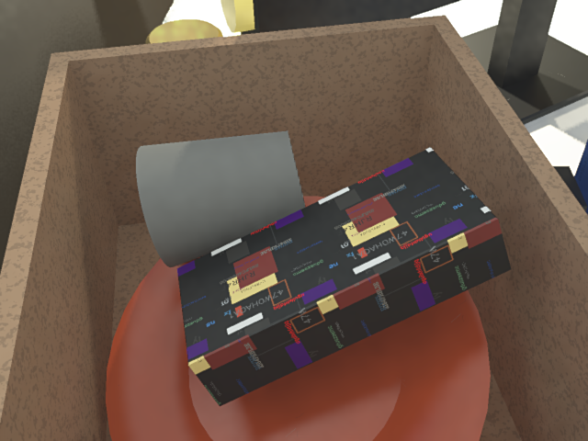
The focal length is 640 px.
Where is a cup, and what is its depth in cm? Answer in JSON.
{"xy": [215, 191], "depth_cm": 37.7}
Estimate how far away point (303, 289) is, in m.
0.335
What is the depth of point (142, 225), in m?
0.580
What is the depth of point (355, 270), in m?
0.331
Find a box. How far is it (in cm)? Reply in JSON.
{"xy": [335, 274], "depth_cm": 33.5}
